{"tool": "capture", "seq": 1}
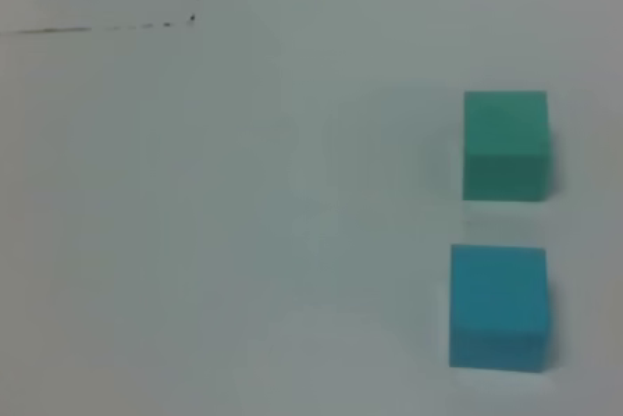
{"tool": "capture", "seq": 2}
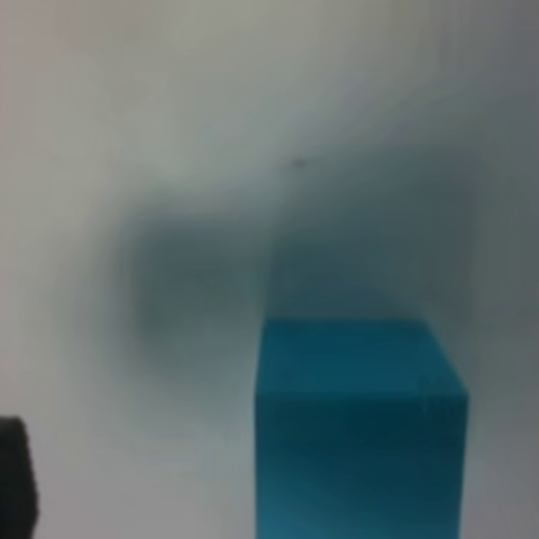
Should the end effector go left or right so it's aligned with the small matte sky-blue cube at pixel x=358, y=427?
From what I can see, right.
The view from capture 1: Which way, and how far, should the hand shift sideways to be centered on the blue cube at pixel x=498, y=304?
About 9.0cm to the right, I think.
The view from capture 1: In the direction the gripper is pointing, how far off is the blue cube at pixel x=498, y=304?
The blue cube at pixel x=498, y=304 is 20.7cm ahead.
